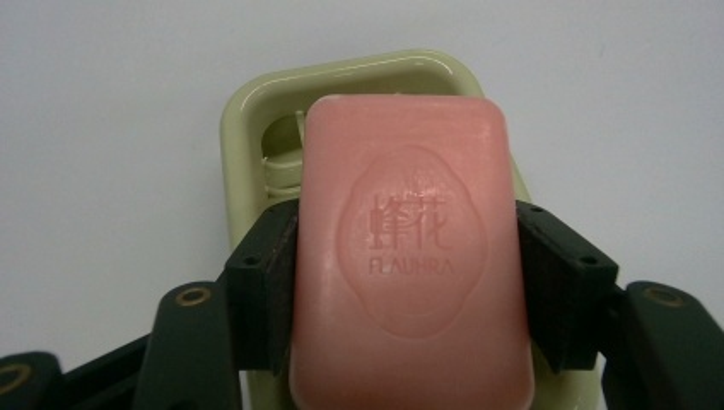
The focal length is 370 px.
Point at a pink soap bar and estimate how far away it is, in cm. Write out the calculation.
Pixel: (410, 340)
Edges: (297, 252), (518, 252)
Apparent span = 518 - 297 = 221 px
Physical span ≈ 4.8 cm
Distance = focal length · physical span / apparent span = 370 · 4.8 / 221 = 8.0 cm
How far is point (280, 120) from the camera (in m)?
0.13
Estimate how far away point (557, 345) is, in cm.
7.3
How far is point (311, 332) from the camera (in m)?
0.08
